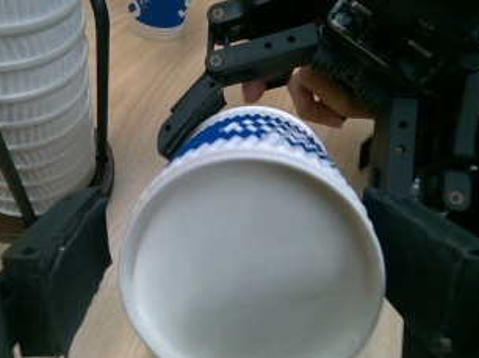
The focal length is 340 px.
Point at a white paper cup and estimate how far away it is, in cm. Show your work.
Pixel: (252, 271)
Endpoints: (124, 238), (376, 241)
Span in pixels = √((376 - 124)² + (241 - 238)²) = 252 px
Physical span ≈ 5.1 cm
Distance from the camera = focal length × physical span / span in pixels = 340 × 5.1 / 252 = 6.9 cm
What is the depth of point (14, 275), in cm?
6.3
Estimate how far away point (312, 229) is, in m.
0.068
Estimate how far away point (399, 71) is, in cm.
12.9
